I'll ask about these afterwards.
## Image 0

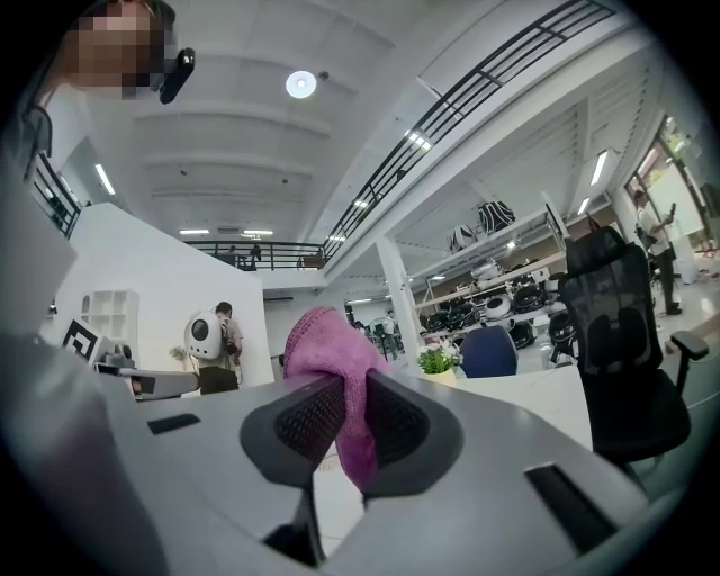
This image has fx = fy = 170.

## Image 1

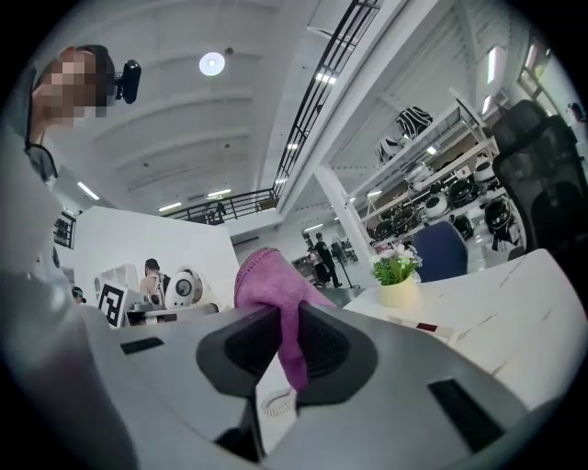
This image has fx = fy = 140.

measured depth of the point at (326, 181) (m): 2.3
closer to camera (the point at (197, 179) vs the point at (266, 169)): point at (197, 179)
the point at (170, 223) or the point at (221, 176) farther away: point at (221, 176)
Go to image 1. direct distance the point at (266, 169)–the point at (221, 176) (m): 2.5
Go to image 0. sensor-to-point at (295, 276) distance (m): 4.4
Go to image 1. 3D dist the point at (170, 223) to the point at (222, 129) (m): 4.3
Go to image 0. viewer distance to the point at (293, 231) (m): 7.8
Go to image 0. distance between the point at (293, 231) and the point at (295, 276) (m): 4.5
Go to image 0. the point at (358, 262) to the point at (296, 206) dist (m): 4.7
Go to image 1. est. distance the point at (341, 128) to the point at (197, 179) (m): 6.8
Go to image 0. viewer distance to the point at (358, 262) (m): 3.7
